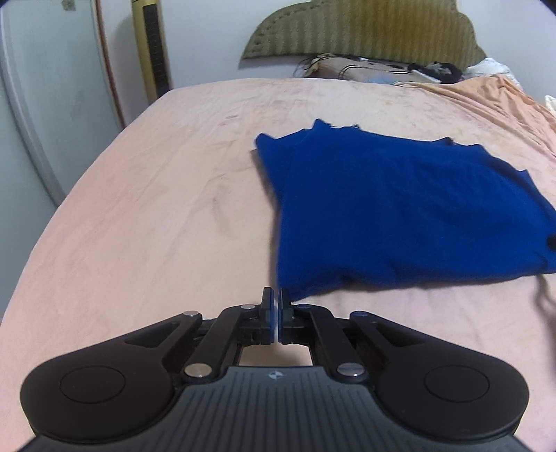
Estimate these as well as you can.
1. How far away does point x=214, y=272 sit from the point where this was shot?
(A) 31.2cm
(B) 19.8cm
(B) 19.8cm
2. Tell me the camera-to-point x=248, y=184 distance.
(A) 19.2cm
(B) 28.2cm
(B) 28.2cm
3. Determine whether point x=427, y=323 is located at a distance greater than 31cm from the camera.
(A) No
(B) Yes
(A) No
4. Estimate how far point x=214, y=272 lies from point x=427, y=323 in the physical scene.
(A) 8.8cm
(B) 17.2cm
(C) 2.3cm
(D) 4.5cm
(B) 17.2cm
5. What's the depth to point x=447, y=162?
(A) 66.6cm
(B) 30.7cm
(B) 30.7cm
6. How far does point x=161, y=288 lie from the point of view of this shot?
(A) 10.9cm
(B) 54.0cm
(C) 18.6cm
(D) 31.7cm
(C) 18.6cm
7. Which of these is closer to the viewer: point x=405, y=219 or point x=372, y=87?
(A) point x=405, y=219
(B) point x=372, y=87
(A) point x=405, y=219
